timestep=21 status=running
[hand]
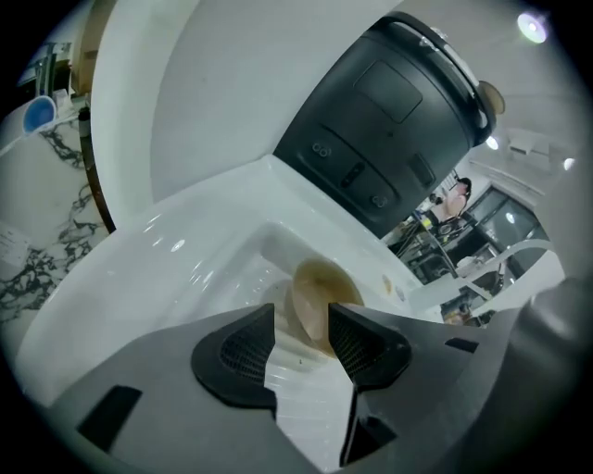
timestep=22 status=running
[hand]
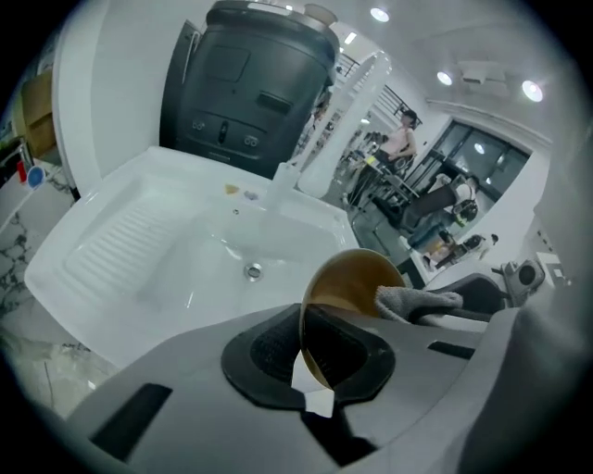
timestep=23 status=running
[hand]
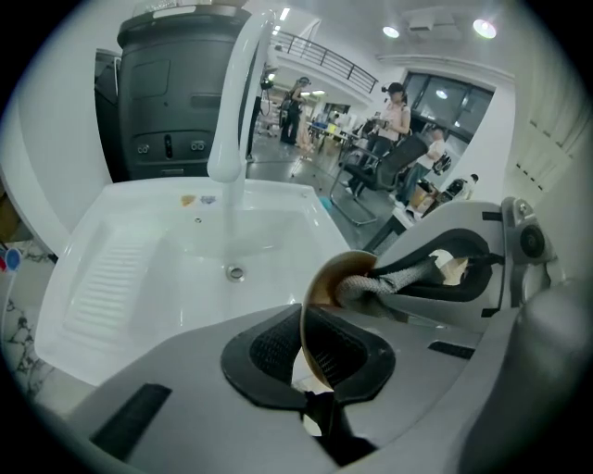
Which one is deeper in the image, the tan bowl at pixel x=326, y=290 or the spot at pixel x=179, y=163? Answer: The spot at pixel x=179, y=163
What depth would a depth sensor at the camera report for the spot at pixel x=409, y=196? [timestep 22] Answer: Around 96.1 cm
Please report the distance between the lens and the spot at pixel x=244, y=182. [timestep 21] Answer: Around 15.8 cm
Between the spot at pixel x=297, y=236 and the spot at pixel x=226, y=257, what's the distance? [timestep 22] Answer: Around 21.8 cm
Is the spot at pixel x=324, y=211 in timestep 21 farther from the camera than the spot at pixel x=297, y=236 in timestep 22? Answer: No
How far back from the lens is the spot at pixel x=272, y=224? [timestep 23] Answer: Around 40.0 cm
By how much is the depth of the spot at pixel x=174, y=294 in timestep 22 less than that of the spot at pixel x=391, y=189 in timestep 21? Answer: 12.2 cm
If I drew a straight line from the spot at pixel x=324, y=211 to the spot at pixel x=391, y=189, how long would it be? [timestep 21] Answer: Around 28.2 cm
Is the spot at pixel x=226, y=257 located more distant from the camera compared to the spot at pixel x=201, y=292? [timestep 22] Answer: Yes
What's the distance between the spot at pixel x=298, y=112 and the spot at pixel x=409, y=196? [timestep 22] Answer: Around 105.0 cm
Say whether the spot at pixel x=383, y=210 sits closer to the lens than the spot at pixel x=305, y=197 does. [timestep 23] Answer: No
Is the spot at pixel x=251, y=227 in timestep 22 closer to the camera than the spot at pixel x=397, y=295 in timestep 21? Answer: No
